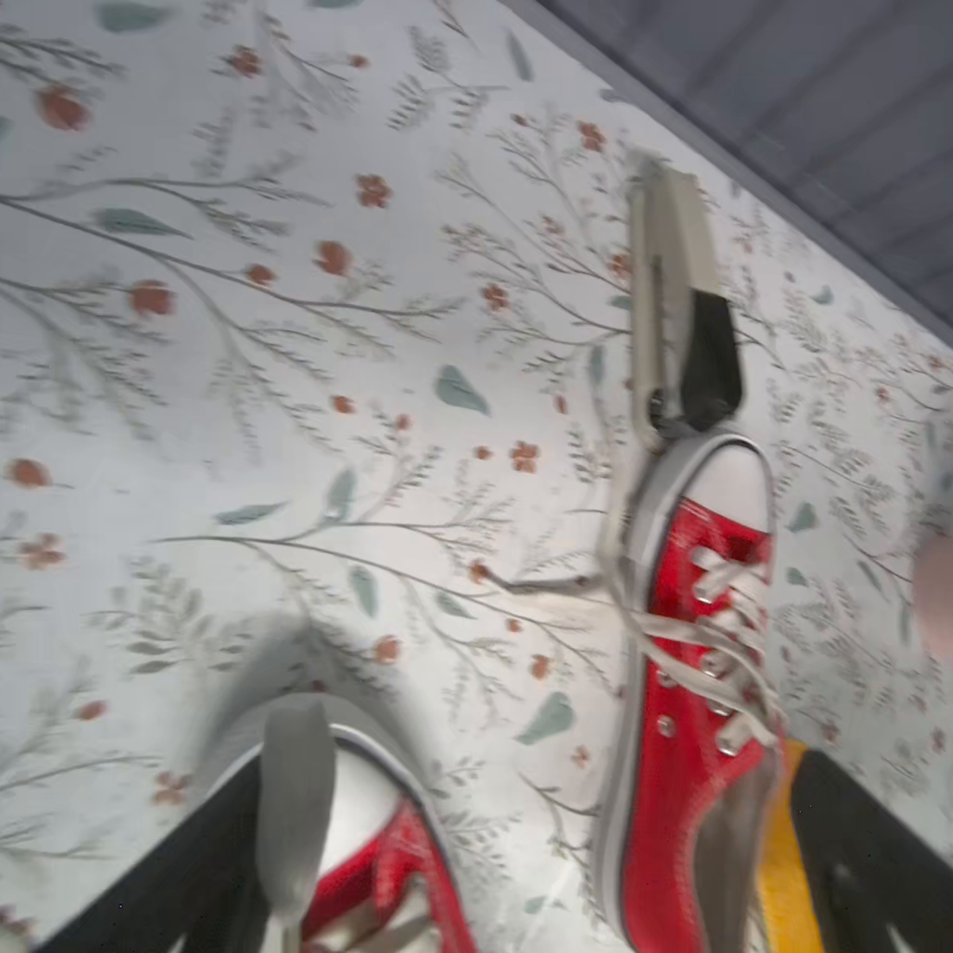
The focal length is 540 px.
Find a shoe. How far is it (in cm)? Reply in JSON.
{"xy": [698, 746], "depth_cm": 23.3}
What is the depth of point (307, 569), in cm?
22.6
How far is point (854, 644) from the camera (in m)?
0.381
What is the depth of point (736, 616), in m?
0.257
